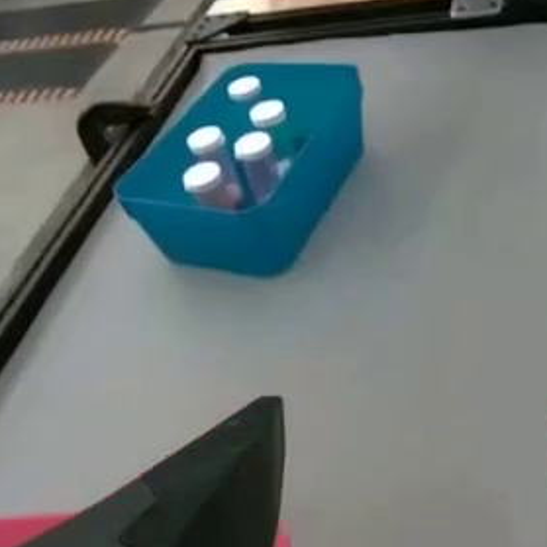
Input: How far does the white cap at (253, 144) lie from the point of view of this shot?
Output: 18.5 in or so.
Input: Not the length, the width: how wide is the teal bin at (249, 240)?
Output: Best guess: 8.4 in.
Input: What is the Euclidean distance between the teal bin at (249, 240) and the white cap at (253, 144)?
Output: Estimated: 3.2 in.
